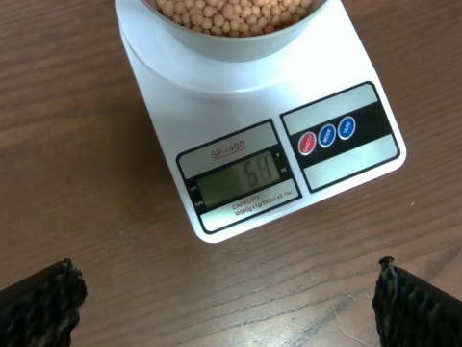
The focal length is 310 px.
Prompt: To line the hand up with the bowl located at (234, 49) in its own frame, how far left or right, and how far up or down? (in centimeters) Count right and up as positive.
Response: [0.2, 5.8]

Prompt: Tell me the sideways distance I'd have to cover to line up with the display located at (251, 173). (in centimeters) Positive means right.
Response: 1.4

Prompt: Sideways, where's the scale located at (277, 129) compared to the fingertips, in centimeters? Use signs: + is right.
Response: 3.1

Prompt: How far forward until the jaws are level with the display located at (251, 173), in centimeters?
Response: 11.3

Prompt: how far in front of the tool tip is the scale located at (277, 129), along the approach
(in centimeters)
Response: 12.8

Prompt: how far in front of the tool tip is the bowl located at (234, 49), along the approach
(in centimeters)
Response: 11.3

